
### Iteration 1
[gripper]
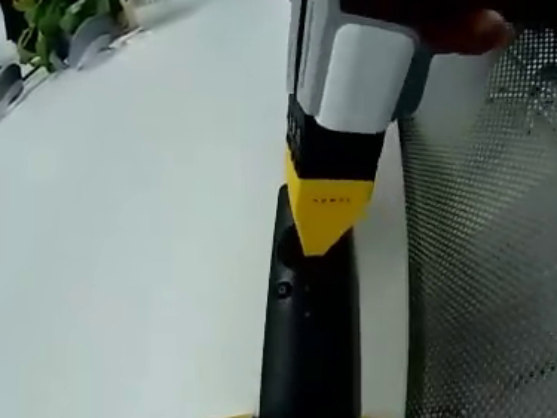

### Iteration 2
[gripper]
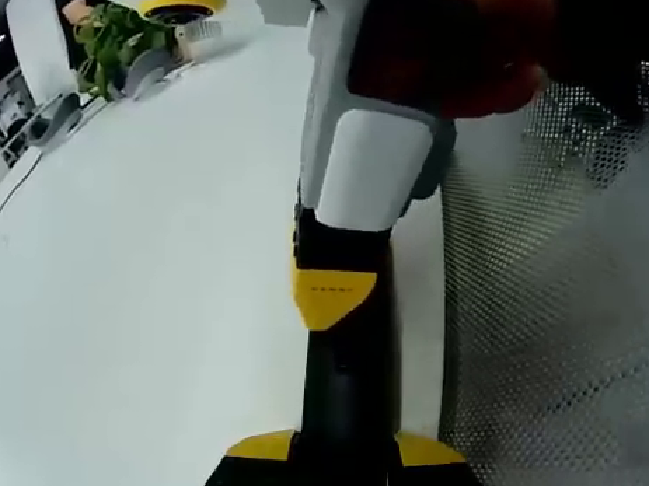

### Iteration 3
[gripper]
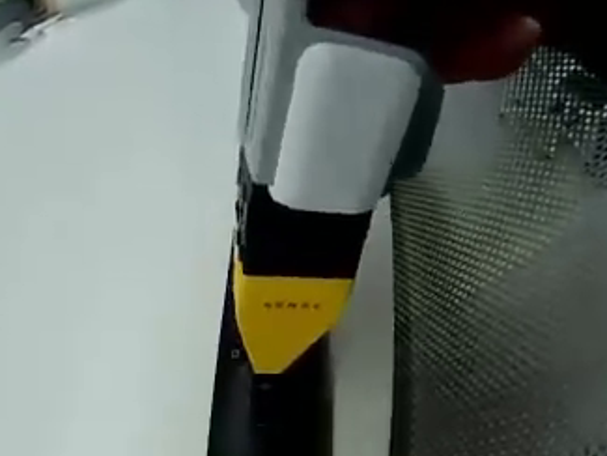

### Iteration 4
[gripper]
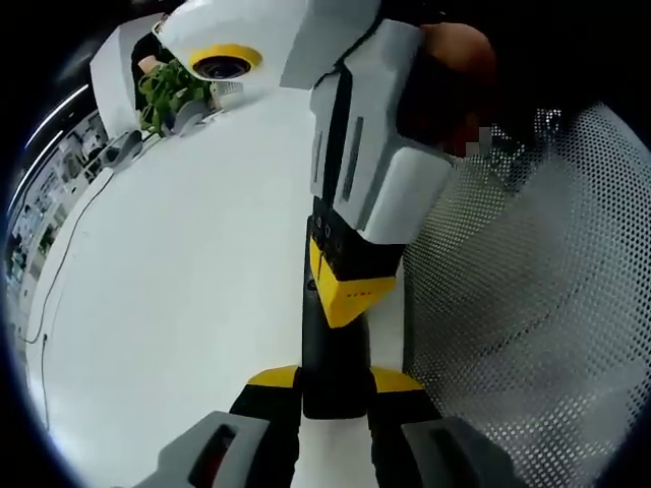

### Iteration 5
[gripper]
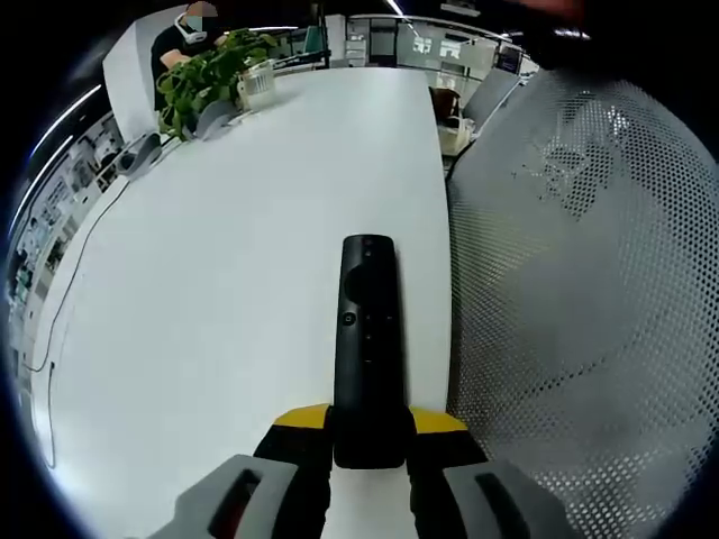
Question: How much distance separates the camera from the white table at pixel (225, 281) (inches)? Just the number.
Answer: 6.4

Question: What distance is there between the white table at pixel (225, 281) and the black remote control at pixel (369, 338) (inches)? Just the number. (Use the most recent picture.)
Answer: 5.0

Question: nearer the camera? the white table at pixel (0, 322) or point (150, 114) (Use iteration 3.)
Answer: white table at pixel (0, 322)

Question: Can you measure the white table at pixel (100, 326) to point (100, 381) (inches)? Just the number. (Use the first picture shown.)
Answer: 1.2

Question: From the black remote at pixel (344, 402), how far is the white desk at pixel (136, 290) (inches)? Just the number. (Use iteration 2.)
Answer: 5.9

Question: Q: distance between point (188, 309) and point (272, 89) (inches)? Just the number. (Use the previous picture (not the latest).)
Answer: 30.6

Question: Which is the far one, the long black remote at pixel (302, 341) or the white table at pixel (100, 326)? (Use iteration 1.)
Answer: white table

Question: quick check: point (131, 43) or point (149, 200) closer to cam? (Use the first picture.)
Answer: point (149, 200)

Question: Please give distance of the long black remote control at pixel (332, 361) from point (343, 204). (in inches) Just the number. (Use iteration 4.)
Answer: 3.2

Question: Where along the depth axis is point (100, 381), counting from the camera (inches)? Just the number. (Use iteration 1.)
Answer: 4.9

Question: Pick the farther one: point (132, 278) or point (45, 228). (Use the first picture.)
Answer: point (45, 228)

